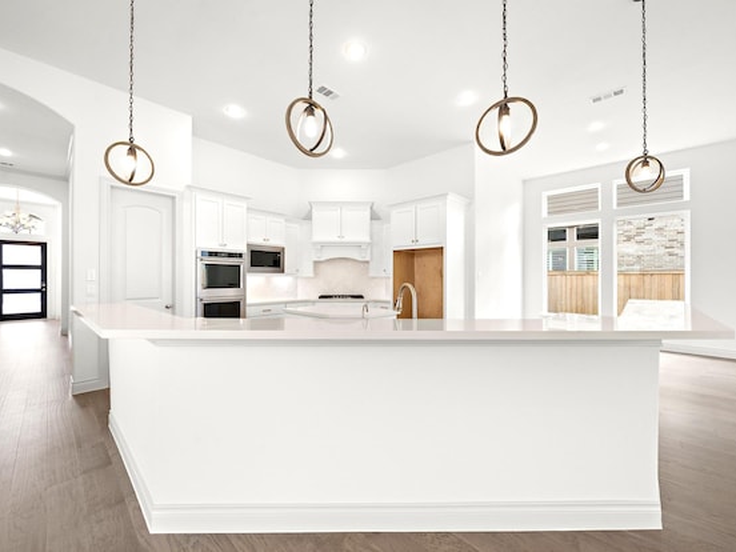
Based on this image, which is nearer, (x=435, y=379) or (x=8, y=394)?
(x=435, y=379)

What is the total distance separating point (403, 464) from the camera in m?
1.72

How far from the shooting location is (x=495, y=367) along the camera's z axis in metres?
1.74

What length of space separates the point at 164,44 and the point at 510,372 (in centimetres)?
386

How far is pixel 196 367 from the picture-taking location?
1660mm

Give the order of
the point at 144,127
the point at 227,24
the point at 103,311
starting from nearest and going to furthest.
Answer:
the point at 103,311
the point at 227,24
the point at 144,127

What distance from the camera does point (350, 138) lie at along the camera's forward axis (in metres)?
5.26

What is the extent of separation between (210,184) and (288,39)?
2.85m

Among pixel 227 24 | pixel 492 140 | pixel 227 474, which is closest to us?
pixel 227 474

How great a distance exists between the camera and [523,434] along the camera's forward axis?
1757 mm

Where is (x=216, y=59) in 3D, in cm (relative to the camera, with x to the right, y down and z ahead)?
(-148, -211, 336)

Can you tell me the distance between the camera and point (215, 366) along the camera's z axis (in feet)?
5.45

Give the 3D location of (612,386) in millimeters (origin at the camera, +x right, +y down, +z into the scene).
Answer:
(1180, 534, 1775)

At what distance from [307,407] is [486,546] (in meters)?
1.02

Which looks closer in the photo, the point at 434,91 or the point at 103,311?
the point at 103,311

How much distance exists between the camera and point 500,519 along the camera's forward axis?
5.71ft

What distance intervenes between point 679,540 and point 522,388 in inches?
38.6

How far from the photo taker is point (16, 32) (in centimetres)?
288

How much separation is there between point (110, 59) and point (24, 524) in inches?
148

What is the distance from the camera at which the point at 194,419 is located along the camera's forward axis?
1.67 metres

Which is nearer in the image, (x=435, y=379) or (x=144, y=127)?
(x=435, y=379)

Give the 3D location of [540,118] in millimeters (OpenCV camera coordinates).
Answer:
(2211, -2038, 4673)

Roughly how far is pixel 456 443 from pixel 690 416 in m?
2.90
